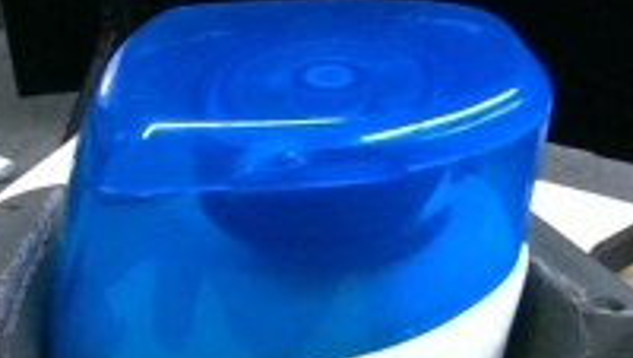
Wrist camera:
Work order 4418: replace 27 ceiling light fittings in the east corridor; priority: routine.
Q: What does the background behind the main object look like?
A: The background is mostly dark, with some white and grey surfaces visible at the sides.
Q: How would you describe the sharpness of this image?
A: The image is somewhat soft and grainy, with little fine detail.
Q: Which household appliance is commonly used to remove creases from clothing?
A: An iron
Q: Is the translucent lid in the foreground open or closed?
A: Closed
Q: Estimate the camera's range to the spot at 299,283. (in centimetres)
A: 6.6
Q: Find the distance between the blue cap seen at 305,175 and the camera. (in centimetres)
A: 6.3
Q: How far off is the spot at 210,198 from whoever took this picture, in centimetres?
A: 6.3
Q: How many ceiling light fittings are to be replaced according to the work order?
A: 27 fittings
